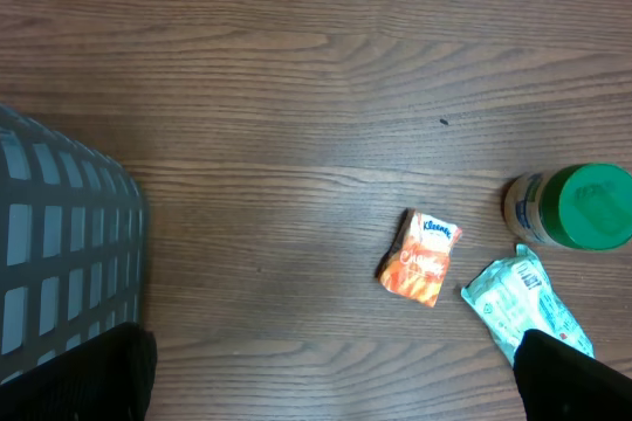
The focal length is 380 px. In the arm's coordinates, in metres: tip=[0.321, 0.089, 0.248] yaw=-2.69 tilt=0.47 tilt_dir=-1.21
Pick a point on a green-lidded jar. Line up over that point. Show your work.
Green-lidded jar: pixel (574, 206)
Where the gripper would land: (317, 251)
Error right in the picture ≈ 0.186 m
Error up in the picture ≈ 0.042 m
Picture right, in the arm's axes = (cos(yaw), sin(yaw)) = (cos(-2.69), sin(-2.69)) = (-0.900, -0.436)
Picture up, in the arm's axes = (-sin(yaw), cos(yaw)) = (0.436, -0.900)
Move = error right × picture right + error up × picture up = 0.186 × (-0.900, -0.436) + 0.042 × (0.436, -0.900) = (-0.149, -0.119) m
Target = tip + move = (0.321, 0.089) + (-0.149, -0.119) = (0.172, -0.030) m
Distance to move = √((-0.149)² + (-0.119)²) = 0.191 m
Lined up to begin with (within 0.02 m)? 0.191 ≥ 0.02, so no
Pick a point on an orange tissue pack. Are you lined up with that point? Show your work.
Orange tissue pack: pixel (418, 257)
Where the gripper would land: (317, 251)
Error right in the picture ≈ 0.086 m
Error up in the picture ≈ -0.002 m
Picture right, in the arm's axes = (cos(yaw), sin(yaw)) = (cos(-2.69), sin(-2.69)) = (-0.900, -0.436)
Picture up, in the arm's axes = (-sin(yaw), cos(yaw)) = (0.436, -0.900)
Move = error right × picture right + error up × picture up = 0.086 × (-0.900, -0.436) + (-0.002) × (0.436, -0.900) = (-0.078, -0.036) m
Target = tip + move = (0.321, 0.089) + (-0.078, -0.036) = (0.243, 0.053) m
Distance to move = √((-0.078)² + (-0.036)²) = 0.086 m
Lined up (within 0.02 m)? 0.086 ≥ 0.02, so no
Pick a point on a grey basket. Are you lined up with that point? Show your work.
Grey basket: pixel (54, 212)
Where the gripper would land: (317, 251)
Error right in the picture ≈ -0.136 m
Error up in the picture ≈ 0.033 m
Picture right, in the arm's axes = (cos(yaw), sin(yaw)) = (cos(-2.69), sin(-2.69)) = (-0.900, -0.436)
Picture up, in the arm's axes = (-sin(yaw), cos(yaw)) = (0.436, -0.900)
Move = error right × picture right + error up × picture up = -0.136 × (-0.900, -0.436) + 0.033 × (0.436, -0.900) = (0.137, 0.030) m
Target = tip + move = (0.321, 0.089) + (0.137, 0.030) = (0.458, 0.119) m
Distance to move = √(0.137² + 0.030²) = 0.140 m
Lined up (within 0.02 m)? 0.140 ≥ 0.02, so no
